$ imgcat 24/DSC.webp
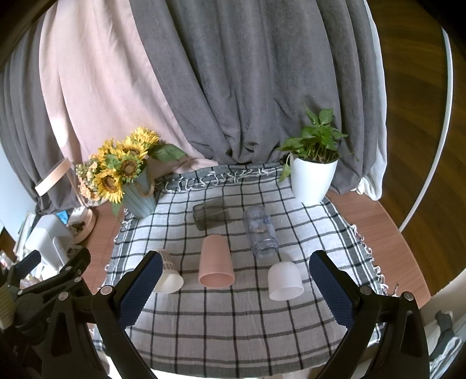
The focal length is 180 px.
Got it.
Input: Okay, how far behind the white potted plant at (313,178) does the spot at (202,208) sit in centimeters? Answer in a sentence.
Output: Taking the white potted plant at (313,178) as the reference, the spot at (202,208) is farther away by 7.6 centimetres.
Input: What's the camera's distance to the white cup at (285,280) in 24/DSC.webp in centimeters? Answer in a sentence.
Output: In camera coordinates, the white cup at (285,280) in 24/DSC.webp has a depth of 29.9 centimetres.
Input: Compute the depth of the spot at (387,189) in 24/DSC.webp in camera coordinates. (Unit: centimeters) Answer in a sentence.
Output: From where the picture was taken, the spot at (387,189) in 24/DSC.webp is about 45.0 centimetres away.
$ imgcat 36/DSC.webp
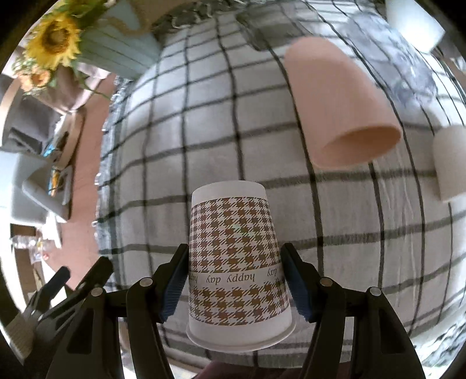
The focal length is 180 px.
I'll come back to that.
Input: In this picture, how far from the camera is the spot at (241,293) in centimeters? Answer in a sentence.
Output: The spot at (241,293) appears at a camera distance of 7.9 centimetres.
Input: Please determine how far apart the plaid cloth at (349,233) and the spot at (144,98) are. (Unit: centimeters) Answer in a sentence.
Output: The actual distance between the plaid cloth at (349,233) and the spot at (144,98) is close to 32.1 centimetres.
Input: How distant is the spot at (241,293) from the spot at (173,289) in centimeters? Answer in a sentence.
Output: The spot at (173,289) and the spot at (241,293) are 3.3 centimetres apart.
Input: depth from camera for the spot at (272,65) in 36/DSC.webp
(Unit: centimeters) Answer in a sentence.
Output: The spot at (272,65) in 36/DSC.webp appears at a camera distance of 16.6 centimetres.
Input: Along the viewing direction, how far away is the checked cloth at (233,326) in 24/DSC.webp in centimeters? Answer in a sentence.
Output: In camera coordinates, the checked cloth at (233,326) in 24/DSC.webp has a depth of 29.0 centimetres.
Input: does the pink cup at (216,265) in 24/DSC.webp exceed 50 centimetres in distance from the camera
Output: No
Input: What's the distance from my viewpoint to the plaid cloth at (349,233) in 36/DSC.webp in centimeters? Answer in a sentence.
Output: Seen from the camera, the plaid cloth at (349,233) in 36/DSC.webp lies at a depth of 12.5 centimetres.
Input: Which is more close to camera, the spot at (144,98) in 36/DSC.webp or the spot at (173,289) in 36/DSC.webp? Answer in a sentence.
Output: Checking the spot at (144,98) in 36/DSC.webp against the spot at (173,289) in 36/DSC.webp, the one with less depth is the spot at (173,289) in 36/DSC.webp.
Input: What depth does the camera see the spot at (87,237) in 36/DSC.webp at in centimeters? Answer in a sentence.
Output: Relative to the camera, the spot at (87,237) in 36/DSC.webp sits at a depth of 24.7 centimetres.
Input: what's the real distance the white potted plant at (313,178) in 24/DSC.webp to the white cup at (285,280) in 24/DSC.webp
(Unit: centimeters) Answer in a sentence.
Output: The straight-line distance between the white potted plant at (313,178) in 24/DSC.webp and the white cup at (285,280) in 24/DSC.webp is 27.7 centimetres.
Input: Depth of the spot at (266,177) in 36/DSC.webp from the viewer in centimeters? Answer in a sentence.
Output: Judging by eye, the spot at (266,177) in 36/DSC.webp is 15.4 centimetres from the camera.
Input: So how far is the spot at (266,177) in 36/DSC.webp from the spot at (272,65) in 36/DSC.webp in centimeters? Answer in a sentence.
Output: The spot at (266,177) in 36/DSC.webp and the spot at (272,65) in 36/DSC.webp sit about 14.1 centimetres from each other.
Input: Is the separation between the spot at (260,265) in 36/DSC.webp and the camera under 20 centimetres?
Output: Yes
